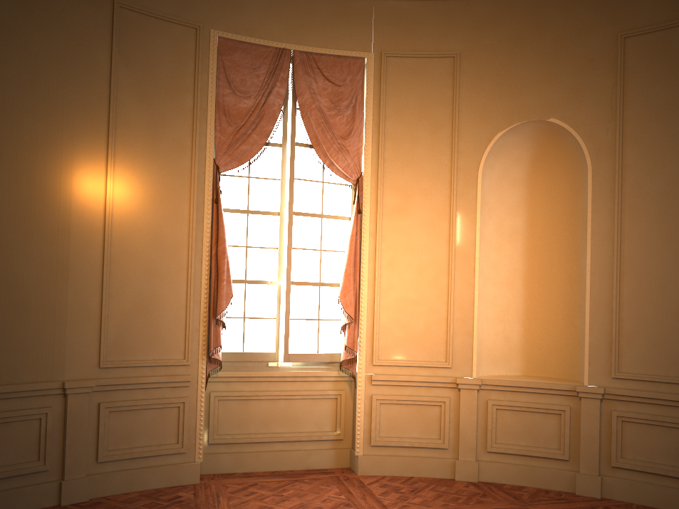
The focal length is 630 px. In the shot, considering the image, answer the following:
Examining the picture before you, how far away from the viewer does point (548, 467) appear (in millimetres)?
5140

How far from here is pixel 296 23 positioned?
5.71 metres

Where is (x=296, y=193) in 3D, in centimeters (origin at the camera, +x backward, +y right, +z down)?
(-571, -38, -54)

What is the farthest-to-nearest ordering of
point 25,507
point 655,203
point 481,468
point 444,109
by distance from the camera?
1. point 444,109
2. point 481,468
3. point 655,203
4. point 25,507

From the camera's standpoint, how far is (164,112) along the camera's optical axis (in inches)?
206

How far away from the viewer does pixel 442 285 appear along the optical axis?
219 inches

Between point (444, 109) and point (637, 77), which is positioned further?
point (444, 109)

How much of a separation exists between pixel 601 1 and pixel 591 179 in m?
1.48

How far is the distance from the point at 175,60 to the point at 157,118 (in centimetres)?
51

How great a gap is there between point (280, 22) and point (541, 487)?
15.0 feet

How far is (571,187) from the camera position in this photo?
18.4ft

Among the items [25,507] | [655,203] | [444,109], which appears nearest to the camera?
[25,507]

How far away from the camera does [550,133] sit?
558 cm

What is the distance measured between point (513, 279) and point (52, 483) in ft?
13.5

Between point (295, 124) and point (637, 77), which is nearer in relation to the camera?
point (637, 77)

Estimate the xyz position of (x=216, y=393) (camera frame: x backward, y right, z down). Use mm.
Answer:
(-5495, -1068, 1207)

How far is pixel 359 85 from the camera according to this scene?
577cm

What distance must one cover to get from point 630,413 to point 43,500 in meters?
4.42

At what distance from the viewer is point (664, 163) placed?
4.86 metres

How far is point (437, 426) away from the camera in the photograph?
546cm

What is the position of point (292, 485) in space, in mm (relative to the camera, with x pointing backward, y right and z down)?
(-5111, -386, 1897)

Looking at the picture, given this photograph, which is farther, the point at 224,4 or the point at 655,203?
the point at 224,4

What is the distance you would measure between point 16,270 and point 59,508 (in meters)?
1.70
